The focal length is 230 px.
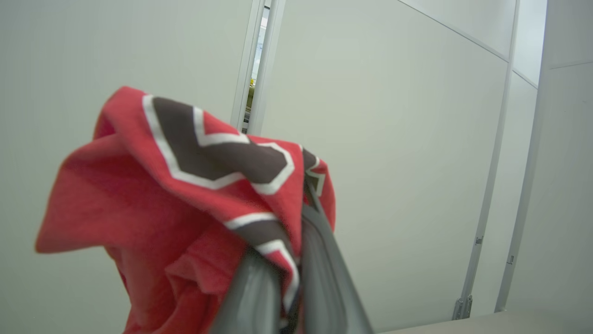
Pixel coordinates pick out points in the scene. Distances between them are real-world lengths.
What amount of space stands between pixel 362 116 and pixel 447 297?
92.9cm

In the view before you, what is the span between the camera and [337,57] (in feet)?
2.092

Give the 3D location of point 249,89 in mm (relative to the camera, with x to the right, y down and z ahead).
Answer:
(-110, -191, 569)

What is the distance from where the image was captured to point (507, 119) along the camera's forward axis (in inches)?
37.25

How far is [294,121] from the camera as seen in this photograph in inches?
24.39

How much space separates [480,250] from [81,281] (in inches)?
57.17

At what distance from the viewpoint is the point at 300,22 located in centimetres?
58.5

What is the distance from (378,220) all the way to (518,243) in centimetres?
67.2

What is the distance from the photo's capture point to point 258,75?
0.569 metres

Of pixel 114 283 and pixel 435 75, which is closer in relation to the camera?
pixel 114 283

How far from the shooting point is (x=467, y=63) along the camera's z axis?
0.843m

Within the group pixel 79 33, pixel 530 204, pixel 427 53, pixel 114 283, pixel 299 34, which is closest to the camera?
pixel 79 33

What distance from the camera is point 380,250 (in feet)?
2.594

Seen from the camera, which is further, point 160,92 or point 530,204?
point 530,204

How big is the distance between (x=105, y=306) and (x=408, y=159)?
36.84 inches

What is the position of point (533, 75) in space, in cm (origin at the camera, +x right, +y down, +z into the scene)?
(108.8, -40.9, 96.5)

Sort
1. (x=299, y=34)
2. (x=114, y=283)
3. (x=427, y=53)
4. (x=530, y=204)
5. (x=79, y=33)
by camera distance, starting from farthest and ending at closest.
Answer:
(x=530, y=204)
(x=427, y=53)
(x=299, y=34)
(x=114, y=283)
(x=79, y=33)

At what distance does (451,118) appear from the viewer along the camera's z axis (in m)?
0.848

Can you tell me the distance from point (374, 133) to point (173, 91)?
1.883ft

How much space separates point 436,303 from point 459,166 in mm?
602

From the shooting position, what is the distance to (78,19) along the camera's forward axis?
1.351 ft

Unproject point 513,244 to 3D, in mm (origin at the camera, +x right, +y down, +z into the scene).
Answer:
(942, 340, 923)
